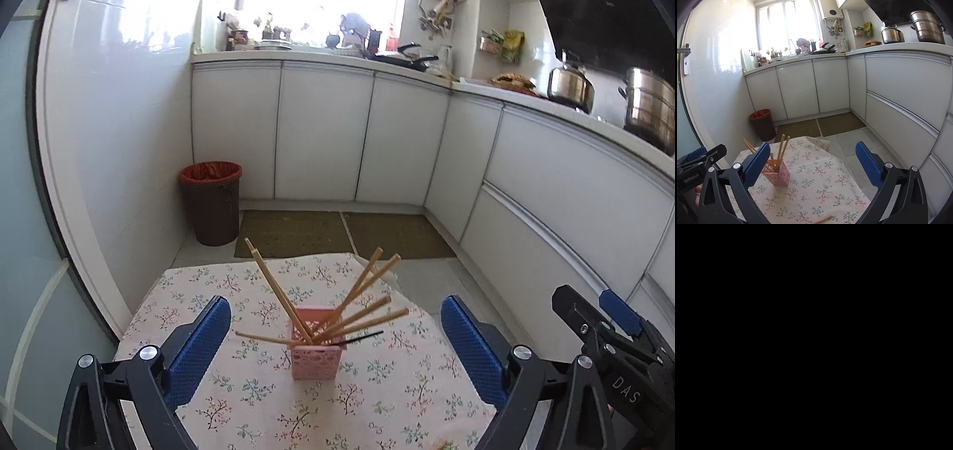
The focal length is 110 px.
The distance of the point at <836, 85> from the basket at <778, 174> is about 1.110 m.
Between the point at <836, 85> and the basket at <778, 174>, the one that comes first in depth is the basket at <778, 174>.
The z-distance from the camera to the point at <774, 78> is 1.081 m.
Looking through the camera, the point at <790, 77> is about 1.100 m away.
